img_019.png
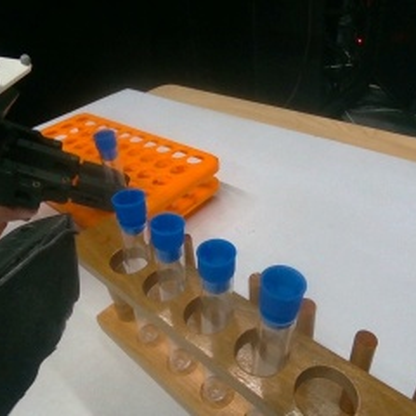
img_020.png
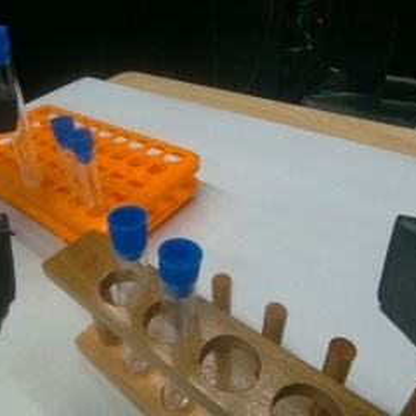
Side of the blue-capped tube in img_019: right.
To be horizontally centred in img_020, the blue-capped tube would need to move right.
